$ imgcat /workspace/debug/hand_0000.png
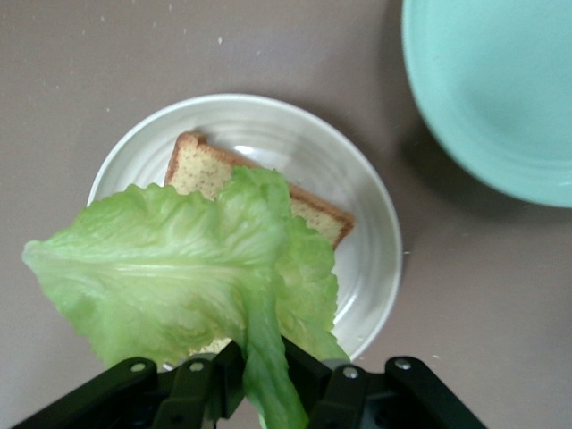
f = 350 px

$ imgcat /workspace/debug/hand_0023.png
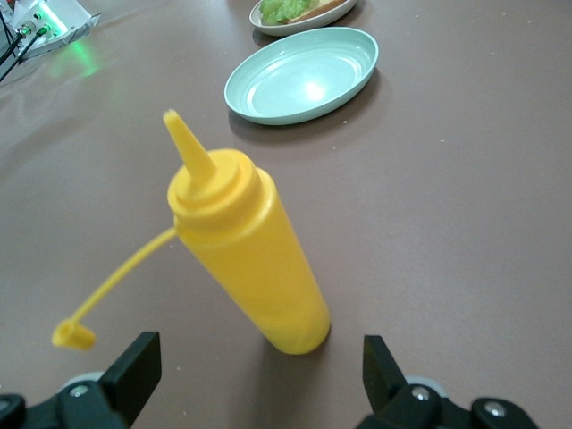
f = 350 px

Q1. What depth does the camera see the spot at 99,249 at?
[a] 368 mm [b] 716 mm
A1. a

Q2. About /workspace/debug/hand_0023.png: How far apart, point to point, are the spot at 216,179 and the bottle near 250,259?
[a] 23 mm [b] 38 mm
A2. b

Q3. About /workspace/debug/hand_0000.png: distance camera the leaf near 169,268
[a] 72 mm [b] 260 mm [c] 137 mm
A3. c

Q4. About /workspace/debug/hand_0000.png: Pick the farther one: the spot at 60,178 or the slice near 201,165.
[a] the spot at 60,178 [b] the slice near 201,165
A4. a

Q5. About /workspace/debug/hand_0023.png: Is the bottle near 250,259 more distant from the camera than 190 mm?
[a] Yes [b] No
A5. b

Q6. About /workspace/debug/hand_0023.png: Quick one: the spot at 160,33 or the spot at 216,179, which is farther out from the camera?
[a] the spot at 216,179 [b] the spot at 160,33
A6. b

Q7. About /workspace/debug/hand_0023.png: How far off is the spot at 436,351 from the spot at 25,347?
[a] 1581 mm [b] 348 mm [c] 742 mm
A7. b

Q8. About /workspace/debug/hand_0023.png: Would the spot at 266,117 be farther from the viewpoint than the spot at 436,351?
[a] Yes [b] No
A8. a

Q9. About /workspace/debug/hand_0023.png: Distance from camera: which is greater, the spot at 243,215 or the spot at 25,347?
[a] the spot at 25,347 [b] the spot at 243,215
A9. a

